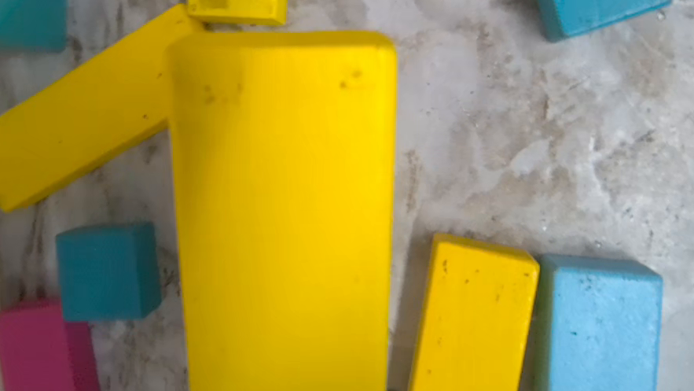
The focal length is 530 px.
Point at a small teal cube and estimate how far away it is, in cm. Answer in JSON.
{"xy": [108, 257], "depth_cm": 17.6}
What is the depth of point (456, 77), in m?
0.170
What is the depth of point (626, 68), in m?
0.161
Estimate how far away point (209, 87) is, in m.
0.061
